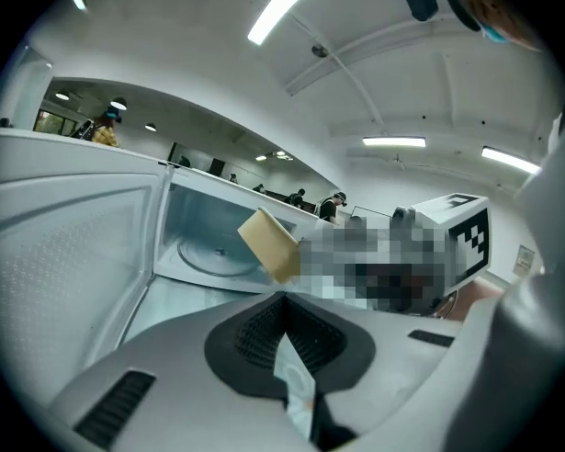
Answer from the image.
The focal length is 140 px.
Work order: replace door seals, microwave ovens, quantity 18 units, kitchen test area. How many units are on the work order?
The work order lists 18 units.
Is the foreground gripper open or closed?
The foreground gripper looks closed, or nearly so, on a thin pale strip.
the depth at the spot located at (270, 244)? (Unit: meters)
About 0.17 m.
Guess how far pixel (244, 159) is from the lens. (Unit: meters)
About 5.22 m.
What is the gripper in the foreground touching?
It is touching a thin, pale strip between its dark jaws.
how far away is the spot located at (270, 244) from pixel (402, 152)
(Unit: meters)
About 3.88 m.
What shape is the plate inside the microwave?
The plate inside the microwave is round.
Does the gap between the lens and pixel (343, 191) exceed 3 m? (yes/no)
Yes.
